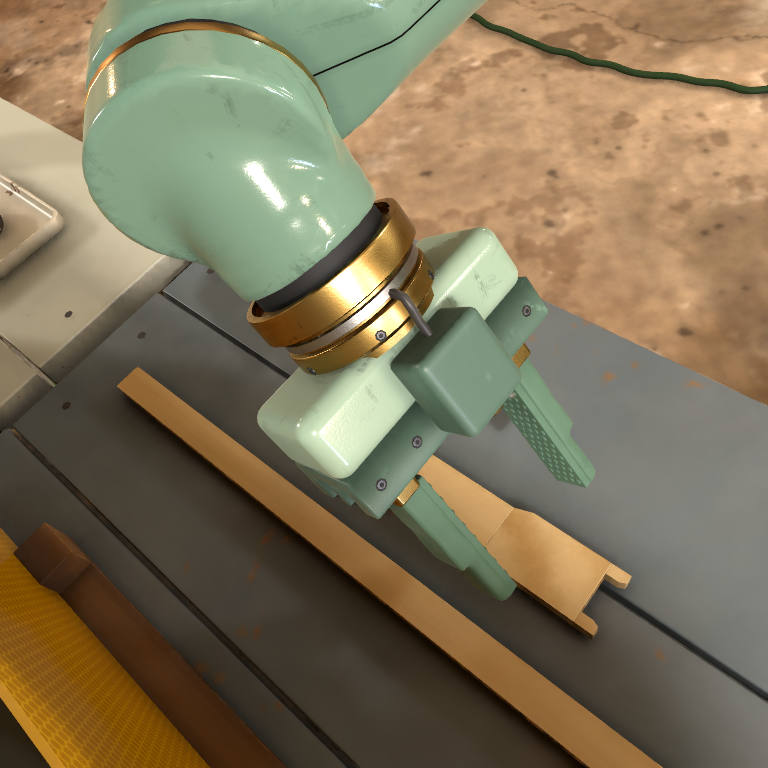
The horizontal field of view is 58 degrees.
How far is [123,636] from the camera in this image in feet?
1.214

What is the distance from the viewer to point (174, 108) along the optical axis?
0.622 ft

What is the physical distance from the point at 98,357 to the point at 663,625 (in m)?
0.398

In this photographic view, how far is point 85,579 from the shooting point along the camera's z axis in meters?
0.393

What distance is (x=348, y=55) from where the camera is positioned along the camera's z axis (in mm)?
219

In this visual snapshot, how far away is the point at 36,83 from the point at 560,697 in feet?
9.071

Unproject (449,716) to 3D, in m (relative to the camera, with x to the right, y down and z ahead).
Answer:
(0.031, 0.157, 0.325)

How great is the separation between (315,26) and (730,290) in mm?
1429

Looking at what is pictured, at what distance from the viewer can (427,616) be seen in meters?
0.341

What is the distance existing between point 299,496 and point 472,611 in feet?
0.373

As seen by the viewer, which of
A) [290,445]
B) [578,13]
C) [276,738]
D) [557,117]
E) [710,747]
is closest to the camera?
[290,445]

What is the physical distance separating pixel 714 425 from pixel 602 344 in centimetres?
7.9

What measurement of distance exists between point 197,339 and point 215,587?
0.179 meters

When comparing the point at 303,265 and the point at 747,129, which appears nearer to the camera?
the point at 303,265

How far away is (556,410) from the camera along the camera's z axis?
0.304m

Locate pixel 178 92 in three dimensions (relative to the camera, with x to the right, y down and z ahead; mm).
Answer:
(-56, -79, 186)

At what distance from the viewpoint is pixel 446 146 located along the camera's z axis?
1835 mm

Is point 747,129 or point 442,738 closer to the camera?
point 442,738

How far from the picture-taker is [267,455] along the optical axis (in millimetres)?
420

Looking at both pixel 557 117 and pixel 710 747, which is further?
pixel 557 117

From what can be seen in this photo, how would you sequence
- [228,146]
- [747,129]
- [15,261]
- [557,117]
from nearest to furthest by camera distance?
[228,146]
[15,261]
[747,129]
[557,117]

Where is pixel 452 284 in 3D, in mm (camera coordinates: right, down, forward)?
(25, -37, 254)

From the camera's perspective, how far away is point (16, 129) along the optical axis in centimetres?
67.3
